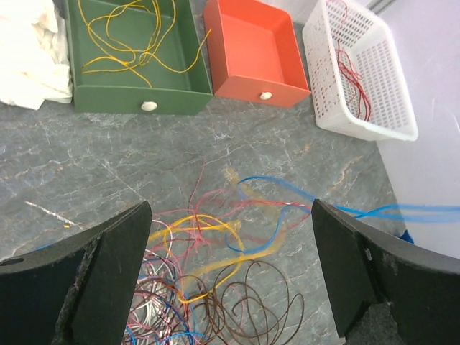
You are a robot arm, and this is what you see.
1. fingers to the green tray near [112, 93] how far
280 mm
